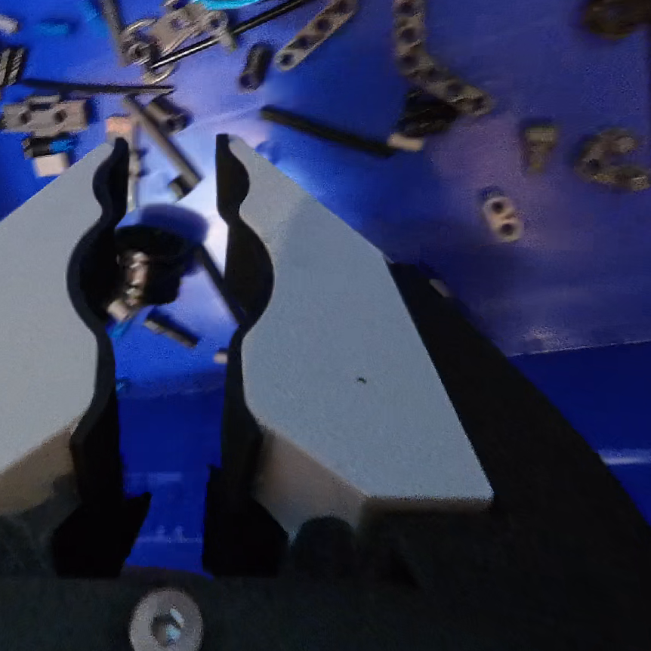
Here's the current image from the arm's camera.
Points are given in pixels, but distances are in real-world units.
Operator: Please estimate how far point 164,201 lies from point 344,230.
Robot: Between point 164,201 and point 344,230, the distance is 145 millimeters.
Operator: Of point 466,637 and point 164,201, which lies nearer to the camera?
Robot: Looking at point 466,637 and point 164,201, the camera sits closer to point 466,637.
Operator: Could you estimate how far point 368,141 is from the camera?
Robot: Point 368,141 sits 208 millimeters from the camera.
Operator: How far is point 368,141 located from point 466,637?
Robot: Going straight from point 368,141 to point 466,637 covers 173 millimeters.
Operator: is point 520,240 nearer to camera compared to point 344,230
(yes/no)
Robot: no
